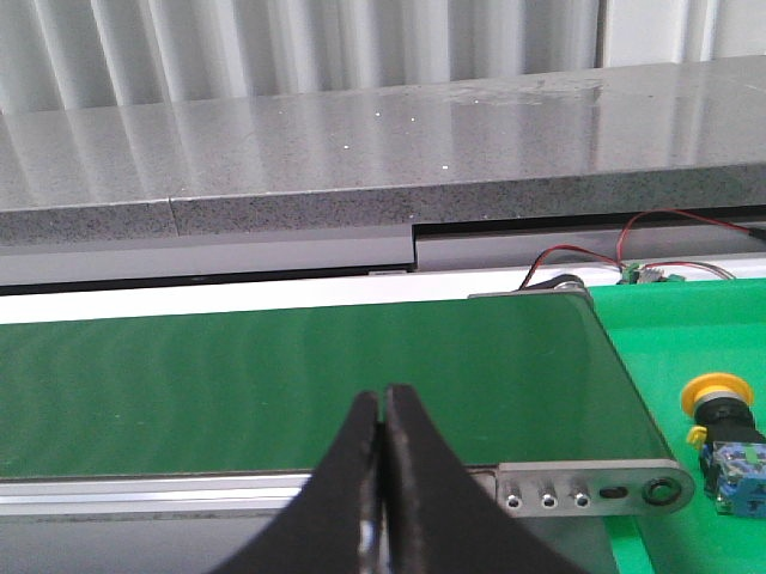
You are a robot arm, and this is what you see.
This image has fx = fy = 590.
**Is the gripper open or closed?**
It looks closed.

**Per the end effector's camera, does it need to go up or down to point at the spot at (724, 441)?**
down

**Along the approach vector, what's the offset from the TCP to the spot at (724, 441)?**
168 mm

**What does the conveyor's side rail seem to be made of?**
It seems to be made of metal.

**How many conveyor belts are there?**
There is one conveyor belt.

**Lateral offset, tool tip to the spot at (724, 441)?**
179 mm to the right

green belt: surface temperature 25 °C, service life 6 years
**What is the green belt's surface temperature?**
The green belt's surface temperature is 25 °C.

